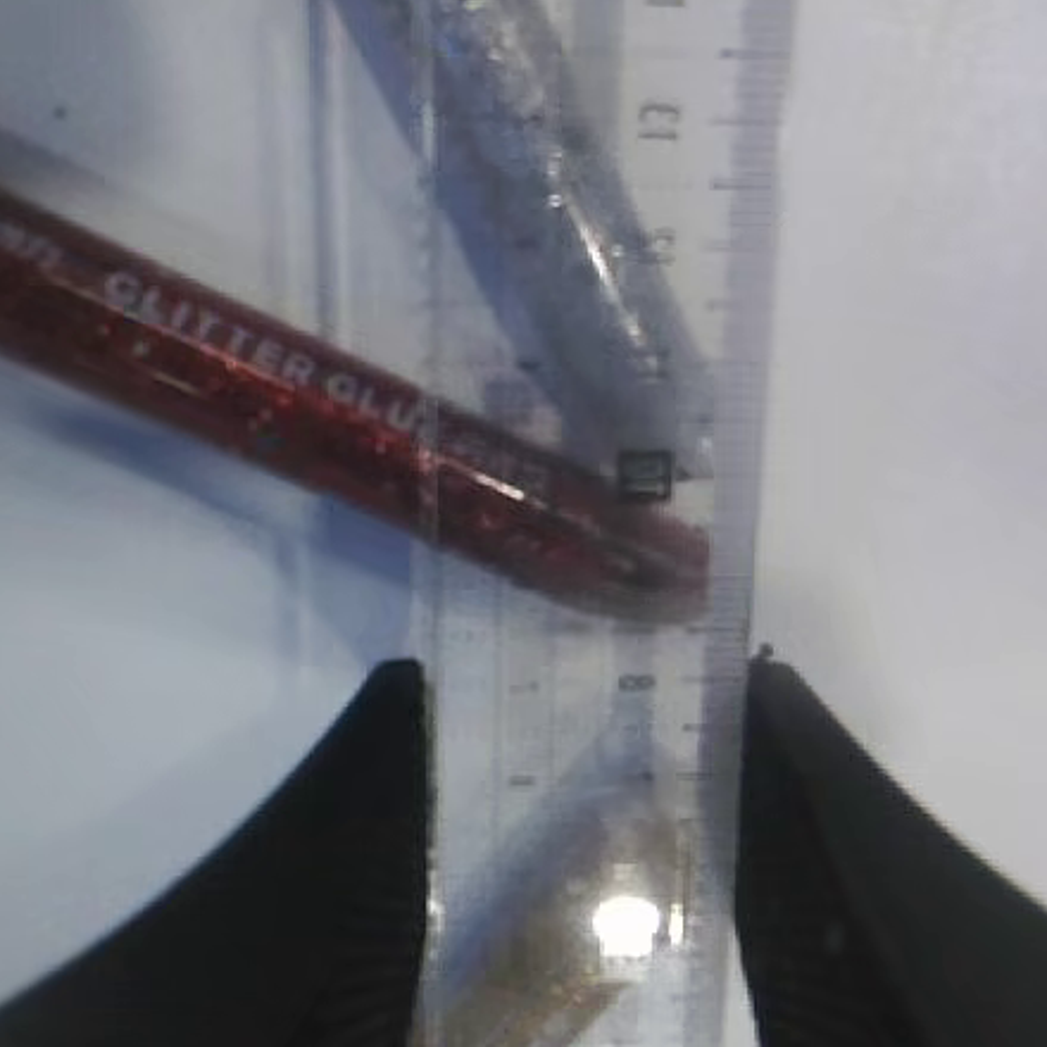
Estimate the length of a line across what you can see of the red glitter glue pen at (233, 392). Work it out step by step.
Physical size ≈ 1.3 cm
Edges: (209, 444), (269, 317)
Size in the image = √((269 - 209)² + (444 - 317)²) = 140 px
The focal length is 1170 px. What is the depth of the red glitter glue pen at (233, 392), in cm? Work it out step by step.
Distance from the camera = focal length · physical size / size in the image = 1170 · 1.3 / 140 = 10.9 cm
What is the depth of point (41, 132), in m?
0.112
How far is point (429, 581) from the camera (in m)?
0.117
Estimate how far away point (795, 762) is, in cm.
9.5
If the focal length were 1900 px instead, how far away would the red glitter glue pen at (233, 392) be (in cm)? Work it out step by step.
Distance from the camera = focal length · physical size / size in the image = 1900 · 1.3 / 140 = 17.6 cm
